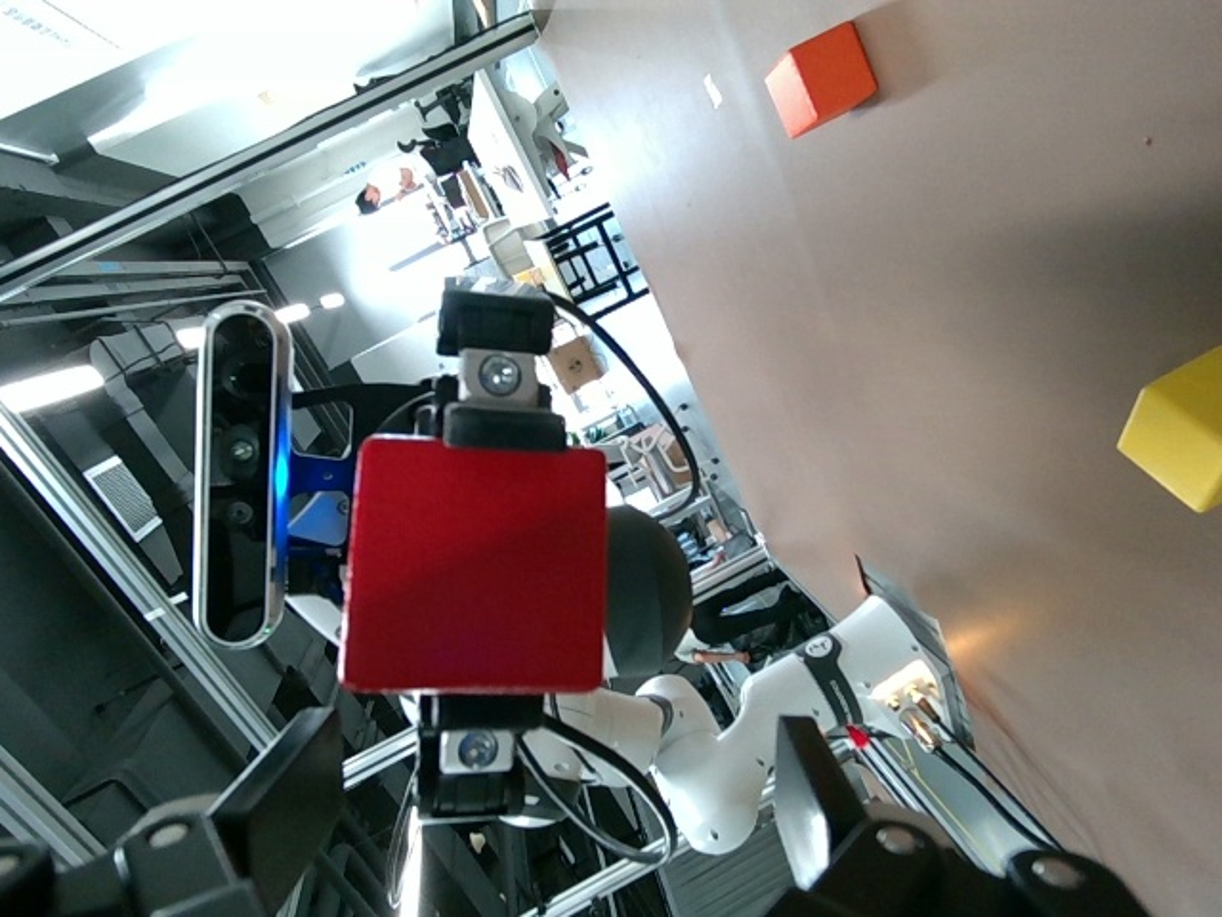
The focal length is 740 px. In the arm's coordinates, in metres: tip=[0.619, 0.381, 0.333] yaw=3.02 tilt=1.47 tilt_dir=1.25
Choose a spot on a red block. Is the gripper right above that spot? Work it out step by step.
Red block: at (478, 549)
Spot straight below the gripper: (567, 730)
Offset right in the picture ≈ -0.042 m
Offset up in the picture ≈ 0.033 m
Picture right, in the arm's axes = (cos(yaw), sin(yaw)) = (cos(3.02), sin(3.02)) = (-0.993, 0.121)
Picture up, in the arm's axes = (-sin(yaw), cos(yaw)) = (-0.121, -0.993)
Move = offset right * picture right + offset up * picture up = -0.042 * (-0.993, 0.121) + 0.033 * (-0.121, -0.993) = (0.038, -0.038) m
New position = tip + move = (0.619, 0.381) + (0.038, -0.038) = (0.657, 0.343) m
Length of the move = sqrt(0.038^2 + (-0.038)^2) = 0.054 m
Lined up (within 0.02 m)? 0.054 >= 0.02, so no
